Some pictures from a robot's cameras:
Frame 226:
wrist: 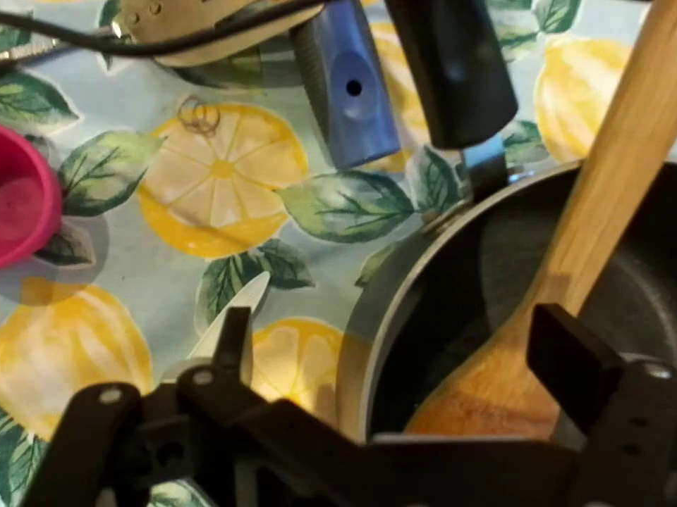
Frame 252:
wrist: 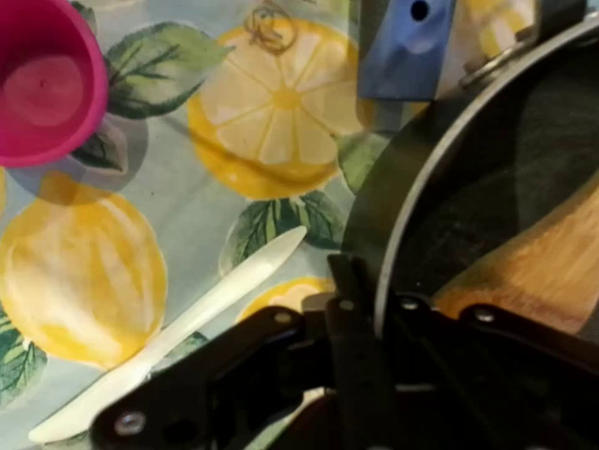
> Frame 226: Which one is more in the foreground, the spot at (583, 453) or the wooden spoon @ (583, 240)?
spot at (583, 453)
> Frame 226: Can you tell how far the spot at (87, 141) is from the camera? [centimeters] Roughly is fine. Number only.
23
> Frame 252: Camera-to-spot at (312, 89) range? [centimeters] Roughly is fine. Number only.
19
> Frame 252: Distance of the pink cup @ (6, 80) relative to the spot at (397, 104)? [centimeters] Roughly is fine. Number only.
16
